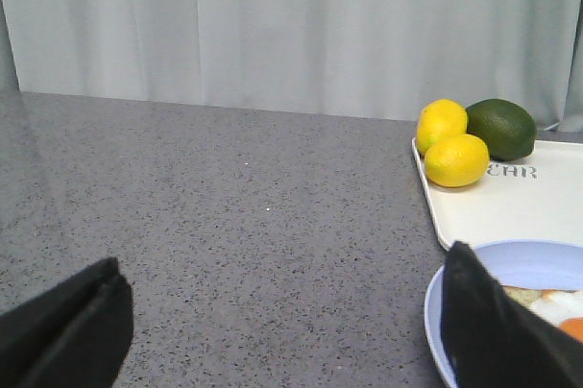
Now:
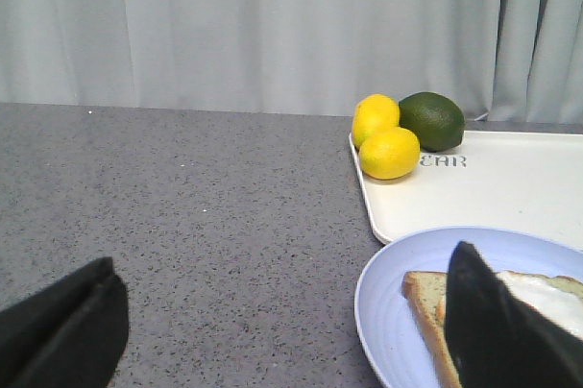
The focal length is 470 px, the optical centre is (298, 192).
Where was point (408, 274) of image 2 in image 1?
hidden
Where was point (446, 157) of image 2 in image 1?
[514, 167]
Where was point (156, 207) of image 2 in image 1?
[221, 203]
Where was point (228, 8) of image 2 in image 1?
[296, 9]
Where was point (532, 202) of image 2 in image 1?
out of view
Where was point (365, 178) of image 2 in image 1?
[429, 184]
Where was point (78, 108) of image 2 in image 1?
[148, 103]
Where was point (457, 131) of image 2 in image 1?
[528, 140]
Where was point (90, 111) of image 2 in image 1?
[159, 107]
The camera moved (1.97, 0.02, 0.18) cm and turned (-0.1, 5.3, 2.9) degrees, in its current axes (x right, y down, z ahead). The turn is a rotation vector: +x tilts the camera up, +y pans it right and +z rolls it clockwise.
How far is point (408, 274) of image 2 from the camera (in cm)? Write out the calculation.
Match in image 1: hidden, so can't triangulate
Depth ≈ 35.8 cm
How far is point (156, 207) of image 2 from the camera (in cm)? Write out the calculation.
Match in image 1: (221, 203)
Lens distortion: small
Without the rotation = (221, 203) rotated by (0.1, -5.3, -2.9) degrees = (176, 207)
Shift in x = 176 - 156 = 20 px
Pixels from centre = 176 - 298 = -122 px
Depth = (focal length * move right - pixels from centre * move ahead) / shift = (470 * 1.97 - (-122) * 0.18) / 20 = (925.9 - (-21.96)) / 20 = 947.86 / 20 = 47.4 cm
